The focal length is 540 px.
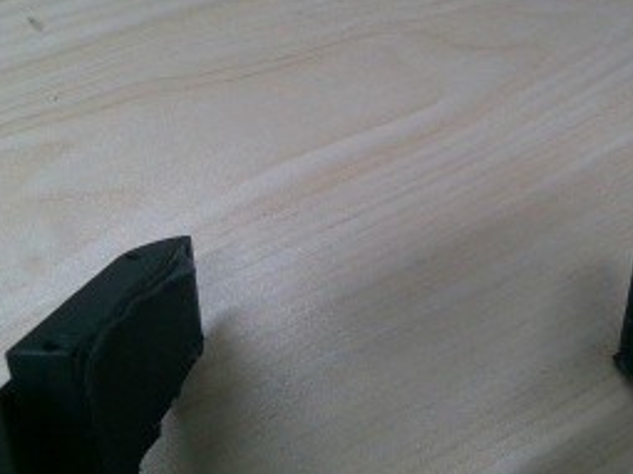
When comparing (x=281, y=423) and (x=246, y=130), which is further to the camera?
(x=246, y=130)

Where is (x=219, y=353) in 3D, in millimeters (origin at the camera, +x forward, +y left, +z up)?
(112, 19, -24)

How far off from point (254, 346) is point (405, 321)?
0.03 metres

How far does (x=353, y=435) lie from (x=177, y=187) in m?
0.07

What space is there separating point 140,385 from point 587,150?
11.3 cm

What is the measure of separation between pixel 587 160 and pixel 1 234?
138mm

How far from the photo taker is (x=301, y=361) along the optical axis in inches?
4.34

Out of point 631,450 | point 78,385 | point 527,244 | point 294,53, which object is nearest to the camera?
point 78,385

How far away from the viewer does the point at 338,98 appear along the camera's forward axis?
5.50 inches

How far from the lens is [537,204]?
12.2cm

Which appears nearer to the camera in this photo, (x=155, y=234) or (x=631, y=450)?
(x=631, y=450)

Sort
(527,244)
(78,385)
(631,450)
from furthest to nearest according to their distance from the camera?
(527,244) → (631,450) → (78,385)

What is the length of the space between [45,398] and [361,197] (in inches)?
3.12

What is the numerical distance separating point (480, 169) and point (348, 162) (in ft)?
0.10

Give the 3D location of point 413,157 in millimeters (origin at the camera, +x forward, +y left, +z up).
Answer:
(130, -24, 19)

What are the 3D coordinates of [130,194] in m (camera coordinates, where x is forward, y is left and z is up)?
(0.131, 0.043, 0.010)

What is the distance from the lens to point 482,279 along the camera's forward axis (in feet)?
0.38

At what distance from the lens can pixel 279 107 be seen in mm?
139

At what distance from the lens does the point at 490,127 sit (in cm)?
13.2

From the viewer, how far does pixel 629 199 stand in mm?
121

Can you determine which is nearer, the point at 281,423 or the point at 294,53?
the point at 281,423

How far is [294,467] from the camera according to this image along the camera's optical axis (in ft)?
0.33

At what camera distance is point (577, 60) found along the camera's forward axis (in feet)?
0.46
